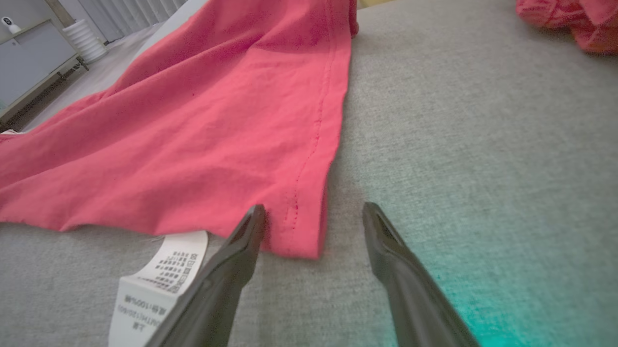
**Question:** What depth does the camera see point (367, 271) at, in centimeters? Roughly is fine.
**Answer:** Point (367, 271) sits about 8 cm away.

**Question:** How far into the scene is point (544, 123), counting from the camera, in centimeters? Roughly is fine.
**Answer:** 10 cm from the camera.

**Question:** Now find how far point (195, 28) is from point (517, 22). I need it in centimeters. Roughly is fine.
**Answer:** About 23 cm apart.

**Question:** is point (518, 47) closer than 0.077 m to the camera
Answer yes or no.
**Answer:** No

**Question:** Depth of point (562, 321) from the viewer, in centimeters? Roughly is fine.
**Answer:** 6 cm, roughly.

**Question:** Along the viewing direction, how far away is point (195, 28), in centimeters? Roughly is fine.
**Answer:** I'd estimate 20 cm.

